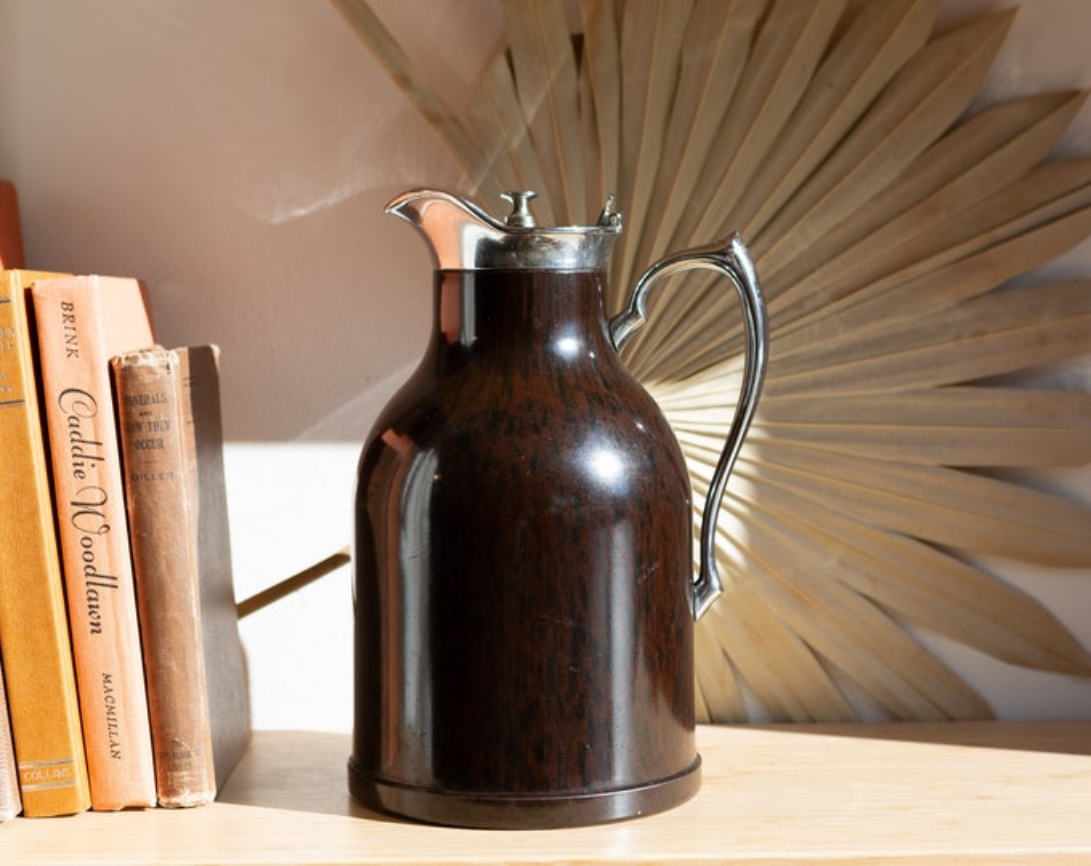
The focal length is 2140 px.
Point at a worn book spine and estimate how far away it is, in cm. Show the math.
Position in the image: (98, 522)
Opposite edges: (79, 276), (117, 805)
Span in the image = √((117 - 79)² + (805 - 276)²) = 530 px
True span ≈ 21.2 cm
Distance = focal length × true span / span in the image = 2140 × 21.2 / 530 = 85.6 cm
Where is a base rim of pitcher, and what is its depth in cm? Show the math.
Position in the image: (522, 804)
Opposite edges: (358, 801), (698, 788)
Span in the image = √((698 - 358)² + (801 - 788)²) = 340 px
True span ≈ 13.2 cm
Distance = focal length × true span / span in the image = 2140 × 13.2 / 340 = 83.1 cm
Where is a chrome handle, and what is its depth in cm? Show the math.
Position in the image: (748, 392)
Opposite edges: (706, 247), (709, 607)
Span in the image = √((709 - 706)² + (607 - 247)²) = 360 px
True span ≈ 14.6 cm
Distance = focal length × true span / span in the image = 2140 × 14.6 / 360 = 86.8 cm
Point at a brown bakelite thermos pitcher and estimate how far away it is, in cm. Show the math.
Position in the image: (531, 538)
Opposite edges: (512, 826), (531, 196)
Span in the image = √((531 - 512)² + (826 - 196)²) = 630 px
True span ≈ 24.5 cm
Distance = focal length × true span / span in the image = 2140 × 24.5 / 630 = 83.2 cm
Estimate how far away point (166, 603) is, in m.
0.861
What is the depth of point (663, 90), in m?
0.985
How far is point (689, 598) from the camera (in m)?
0.868
